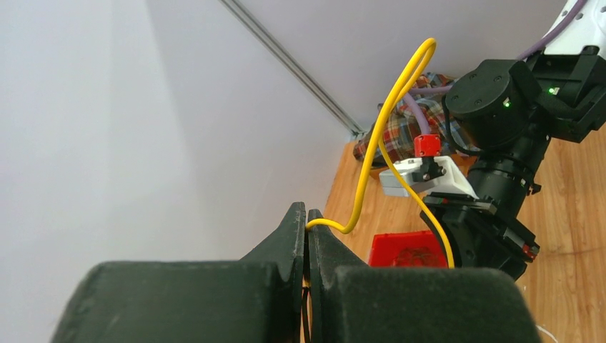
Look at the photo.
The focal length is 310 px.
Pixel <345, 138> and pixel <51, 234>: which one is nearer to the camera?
pixel <51, 234>
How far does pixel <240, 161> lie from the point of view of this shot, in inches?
33.1
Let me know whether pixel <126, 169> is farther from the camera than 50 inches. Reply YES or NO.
NO
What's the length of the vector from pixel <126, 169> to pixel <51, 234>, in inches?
6.9
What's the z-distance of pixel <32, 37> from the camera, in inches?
22.6
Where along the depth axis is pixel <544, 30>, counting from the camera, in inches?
27.3
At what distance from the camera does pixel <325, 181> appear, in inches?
41.4
